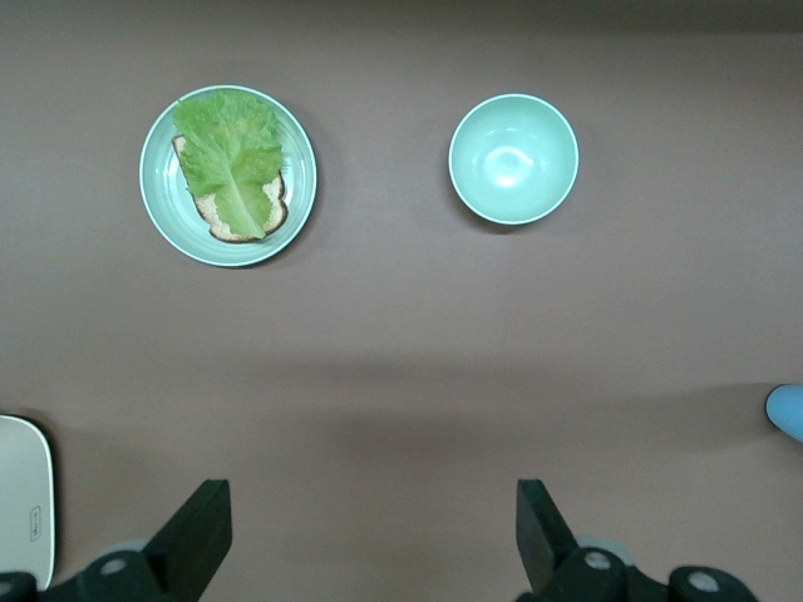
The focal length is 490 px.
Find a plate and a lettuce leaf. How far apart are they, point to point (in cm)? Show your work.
Plate: pixel (173, 213), depth: about 55.5 cm
Lettuce leaf: pixel (230, 157), depth: about 52.9 cm
Difference across the image: about 9.4 cm
Depth difference = 55.5 - 52.9 = 2.6 cm
Distance = sqrt(difference across the image^2 + depth difference^2) = sqrt(9.4^2 + 2.6^2) = 9.8 cm
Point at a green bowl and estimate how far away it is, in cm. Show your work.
Position in the image: (515, 156)
Edges: (448, 159), (577, 159)
Size in pixels = 577 - 448 = 129 px
Physical size: about 13.5 cm
Depth = focal length * physical size / size in pixels = 490 * 13.5 / 129 = 51.3 cm
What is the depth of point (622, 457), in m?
0.583
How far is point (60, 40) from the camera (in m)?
0.555
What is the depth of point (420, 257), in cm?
56.8
